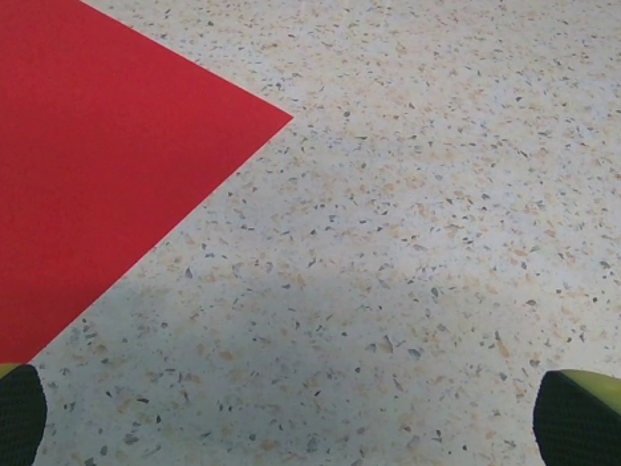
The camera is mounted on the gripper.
the spot at 353,36 distance from viewpoint:
28 cm
the spot at 149,171 z distance from camera:
21 cm
the spot at 134,315 / the spot at 139,425 distance:
4 cm
